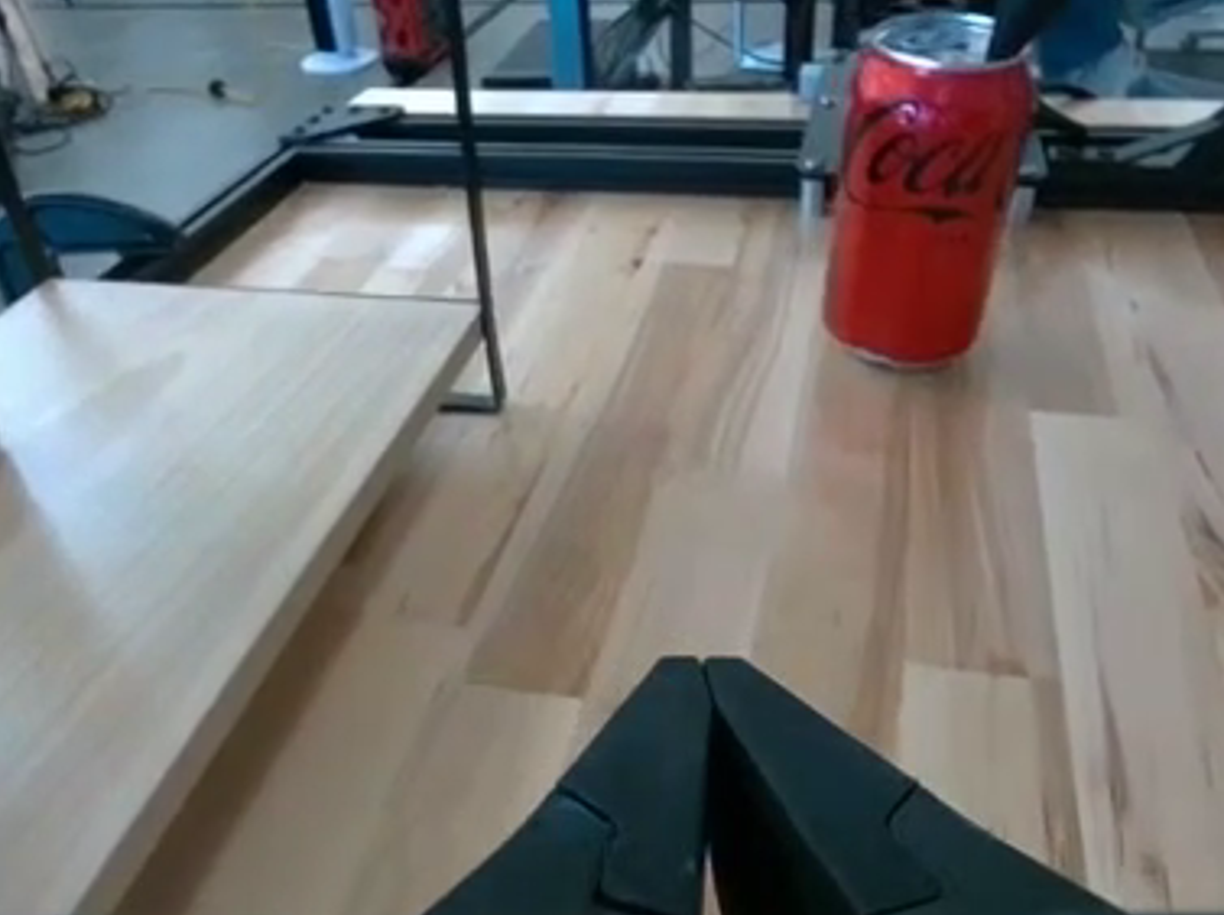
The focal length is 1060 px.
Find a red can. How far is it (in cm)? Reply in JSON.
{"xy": [939, 98], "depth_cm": 35.9}
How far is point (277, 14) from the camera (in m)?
4.618
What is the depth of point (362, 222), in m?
0.591
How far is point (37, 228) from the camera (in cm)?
51.4
